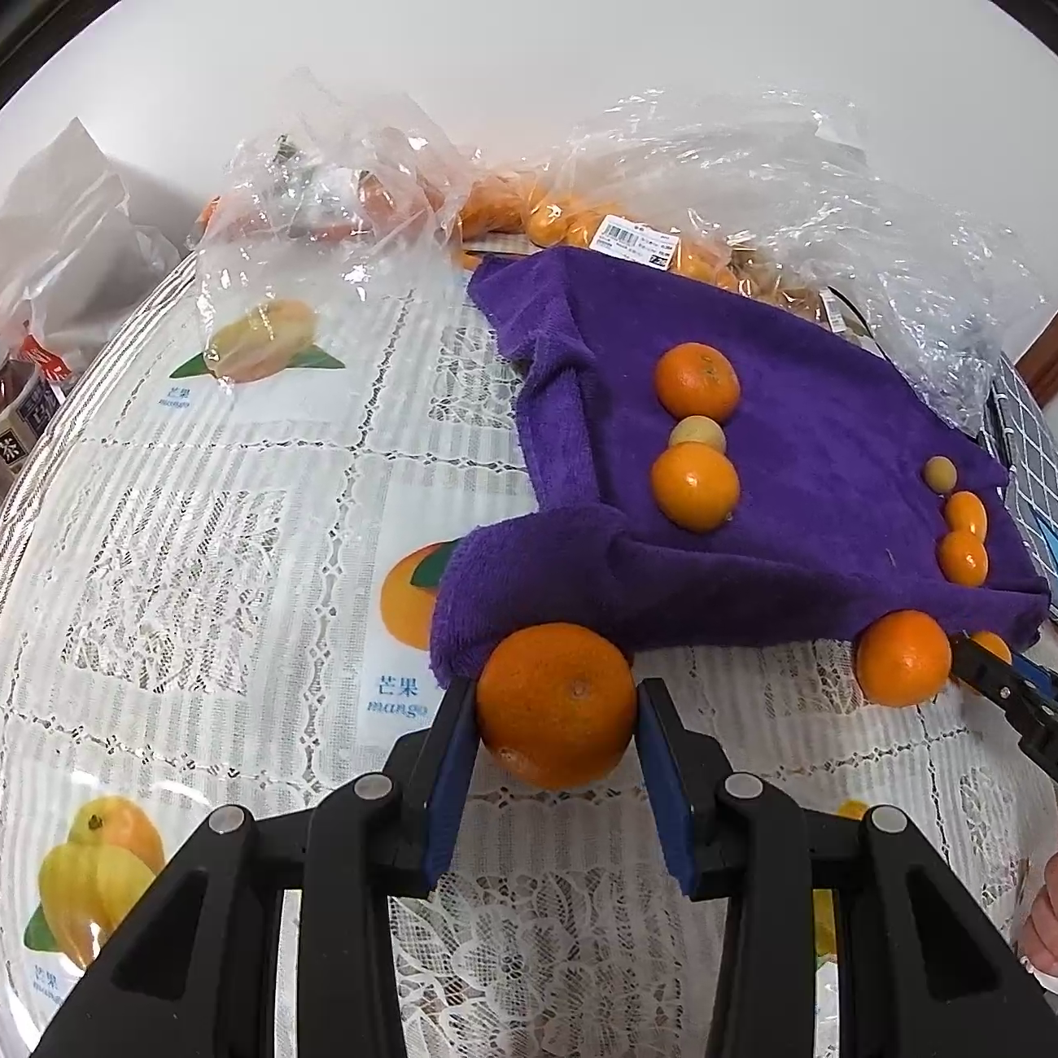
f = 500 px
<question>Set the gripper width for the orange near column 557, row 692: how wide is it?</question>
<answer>roughly 3.6 cm</answer>
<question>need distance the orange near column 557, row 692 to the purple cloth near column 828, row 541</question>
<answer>Around 17.1 cm.</answer>
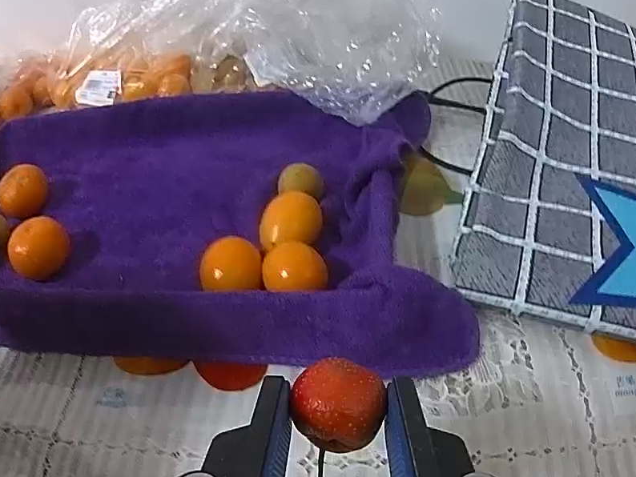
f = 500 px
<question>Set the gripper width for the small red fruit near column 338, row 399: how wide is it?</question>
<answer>roughly 2.3 cm</answer>
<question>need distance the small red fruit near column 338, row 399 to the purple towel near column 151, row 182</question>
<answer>Around 26.9 cm.</answer>
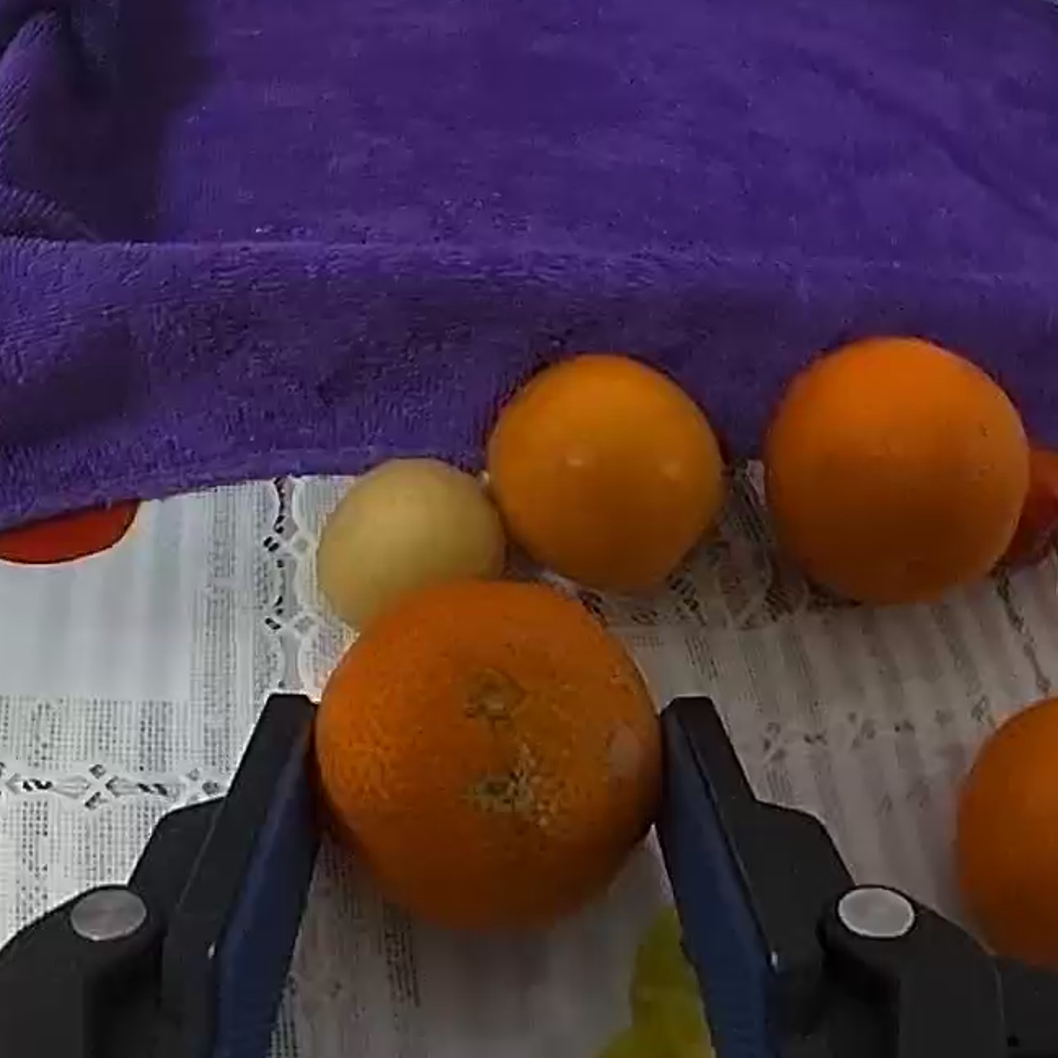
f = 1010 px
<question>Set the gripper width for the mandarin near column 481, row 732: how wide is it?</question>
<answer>roughly 3.7 cm</answer>
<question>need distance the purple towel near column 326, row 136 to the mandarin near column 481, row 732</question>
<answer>Around 15.0 cm.</answer>
